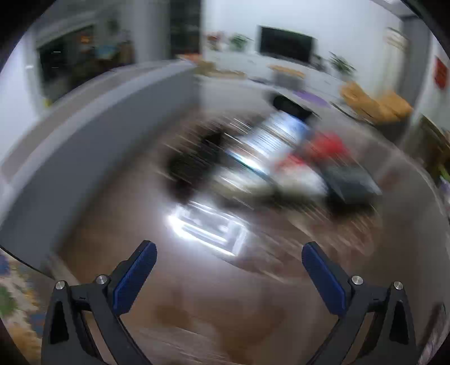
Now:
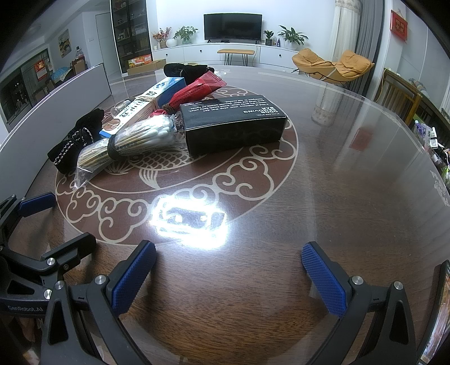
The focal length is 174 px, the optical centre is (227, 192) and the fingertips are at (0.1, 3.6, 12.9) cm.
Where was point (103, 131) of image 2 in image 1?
[236, 155]
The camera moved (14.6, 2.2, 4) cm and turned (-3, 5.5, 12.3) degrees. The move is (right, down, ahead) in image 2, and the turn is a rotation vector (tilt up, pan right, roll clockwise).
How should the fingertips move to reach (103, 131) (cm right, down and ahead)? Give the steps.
In image 1: (236, 155)
Lens distortion: too large to triangulate
Estimated depth: about 16.9 cm
Right of the camera: about -15.8 cm
Down from the camera: about -7.7 cm
From the fingertips = (right, down, depth) - fingertips = (-15.8, -7.7, 16.9) - (0.1, 3.6, 12.9) = (-15.9, -11.3, 4.0) cm
Would the fingertips close on that exact spot? no
